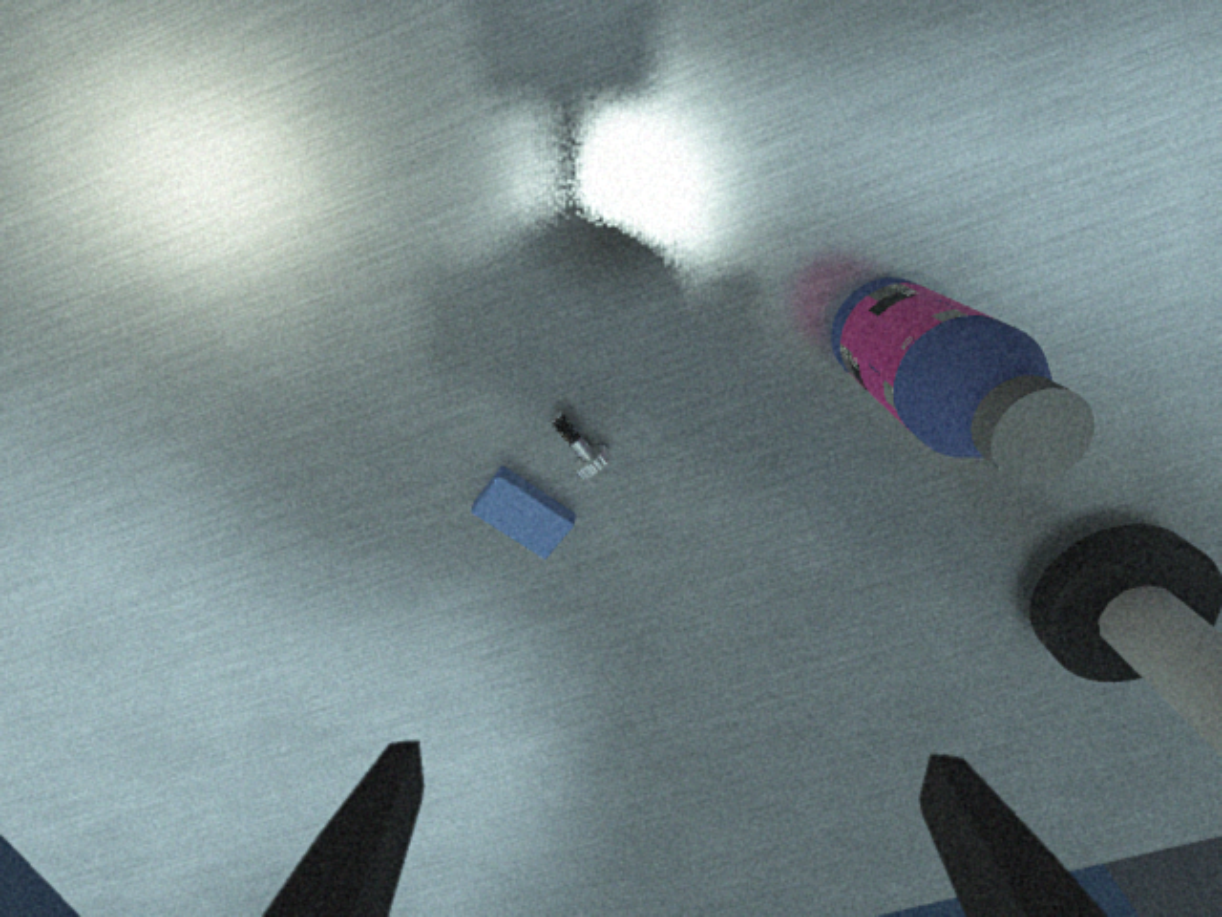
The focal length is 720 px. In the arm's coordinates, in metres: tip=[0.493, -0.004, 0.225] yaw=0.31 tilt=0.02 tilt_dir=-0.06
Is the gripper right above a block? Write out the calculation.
Block: at (524, 512)
Where the gripper would land: (626, 345)
Offset right in the image ≈ -0.048 m
Offset up in the image ≈ -0.082 m
Image right, in the arm's axes = (cos(yaw), sin(yaw)) = (cos(0.31), sin(0.31)) = (0.952, 0.305)
Image up, in the arm's axes = (-sin(yaw), cos(yaw)) = (-0.305, 0.952)
Move = offset right * image right + offset up * image up = -0.048 * (0.952, 0.305) + (-0.082) * (-0.305, 0.952) = (-0.021, -0.093) m
Target = tip + move = (0.493, -0.004) + (-0.021, -0.093) = (0.472, -0.097) m
Distance to move = sqrt((-0.021)^2 + (-0.093)^2) = 0.095 m
Lined up (within 0.02 m)? 0.095 >= 0.02, so no
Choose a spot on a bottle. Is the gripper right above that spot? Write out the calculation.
Bottle: at (961, 379)
Where the gripper would land: (626, 345)
Offset right in the image ≈ 0.105 m
Offset up in the image ≈ 0.019 m, ignoring height (the point only appears below the landing spot because of the viewpoint)
Image right, in the arm's axes = (cos(yaw), sin(yaw)) = (cos(0.31), sin(0.31)) = (0.952, 0.305)
Image up, in the arm's axes = (-sin(yaw), cos(yaw)) = (-0.305, 0.952)
Move = offset right * image right + offset up * image up = 0.105 * (0.952, 0.305) + 0.019 * (-0.305, 0.952) = (0.094, 0.050) m
Target = tip + move = (0.493, -0.004) + (0.094, 0.050) = (0.587, 0.046) m
Distance to move = sqrt(0.094^2 + 0.050^2) = 0.106 m
Lined up (within 0.02 m)? 0.106 >= 0.02, so no
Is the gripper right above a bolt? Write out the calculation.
Bolt: at (581, 447)
Where the gripper would land: (626, 345)
Offset right in the image ≈ -0.020 m
Offset up in the image ≈ -0.047 m
Image right, in the arm's axes = (cos(yaw), sin(yaw)) = (cos(0.31), sin(0.31)) = (0.952, 0.305)
Image up, in the arm's axes = (-sin(yaw), cos(yaw)) = (-0.305, 0.952)
Move = offset right * image right + offset up * image up = -0.020 * (0.952, 0.305) + (-0.047) * (-0.305, 0.952) = (-0.005, -0.051) m
Target = tip + move = (0.493, -0.004) + (-0.005, -0.051) = (0.488, -0.055) m
Distance to move = sqrt((-0.005)^2 + (-0.051)^2) = 0.051 m
Lined up (within 0.02 m)? 0.051 >= 0.02, so no
